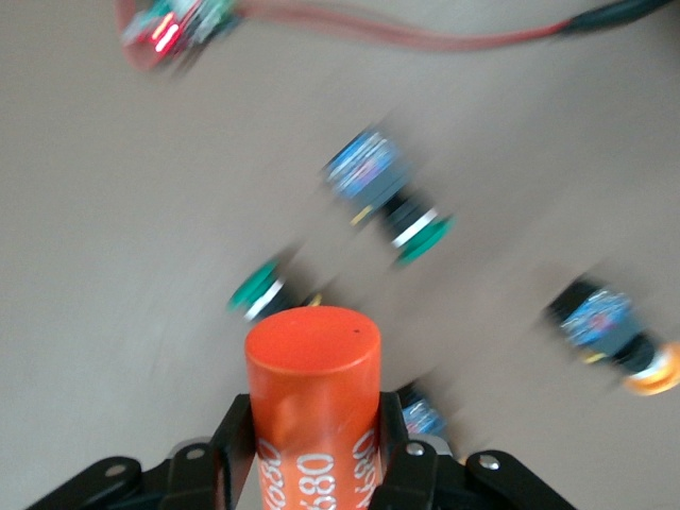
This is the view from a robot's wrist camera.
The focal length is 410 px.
(1) Estimate depth: the surface at 605,54.
Solution: 9.4 in
(2) Estimate depth: the surface at 497,164.
Solution: 10.2 in
(3) Estimate depth: the surface at 175,389.
Solution: 12.4 in
(4) Estimate depth: the surface at 34,78.
Solution: 10.4 in
(5) Estimate depth: the surface at 20,184.
Solution: 11.1 in
(6) Estimate depth: the surface at 189,67.
Solution: 10.1 in
